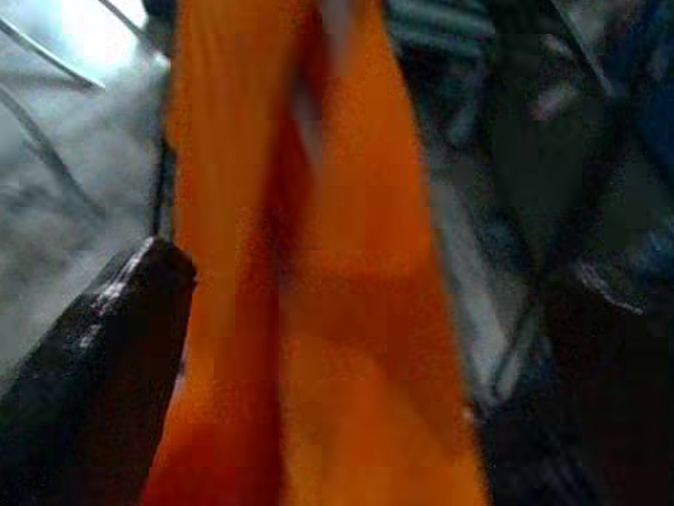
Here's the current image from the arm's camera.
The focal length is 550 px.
[request] If I'm looking through this camera, how far away is point <594, 364>? Use millimeters.
[reply] The camera sees point <594, 364> at a depth of 87 millimeters.
[request] Under 140 millimeters from the camera, point <152, 383>? True or false?
[reply] true
[request] Which is closer: point <90, 348>, point <64, 129>?
[reply] In the comparison between point <90, 348> and point <64, 129>, the closer to the camera is point <90, 348>.
[request] distance camera point <138, 387>
Use millimeters.
[reply] The camera is separated from point <138, 387> by 74 millimeters.
